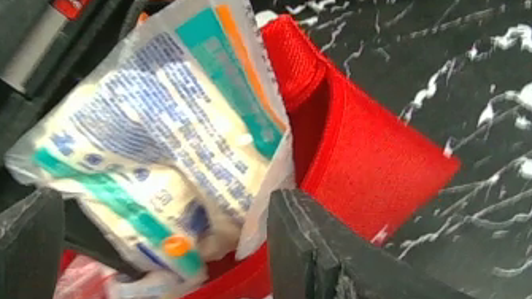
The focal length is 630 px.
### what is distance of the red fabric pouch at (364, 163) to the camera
about 215 millimeters

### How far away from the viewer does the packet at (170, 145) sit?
about 204 millimeters

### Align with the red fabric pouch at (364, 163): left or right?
right

